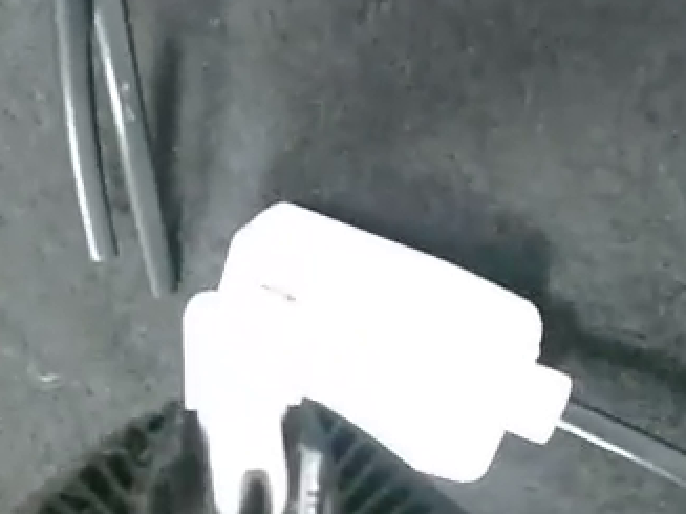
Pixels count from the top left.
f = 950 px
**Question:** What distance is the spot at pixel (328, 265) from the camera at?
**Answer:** 14.2 cm.

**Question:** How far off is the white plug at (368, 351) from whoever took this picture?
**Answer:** 14.2 cm.

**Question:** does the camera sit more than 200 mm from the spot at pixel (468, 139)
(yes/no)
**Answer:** No.

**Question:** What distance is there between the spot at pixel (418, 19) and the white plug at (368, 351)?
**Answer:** 4.9 cm.

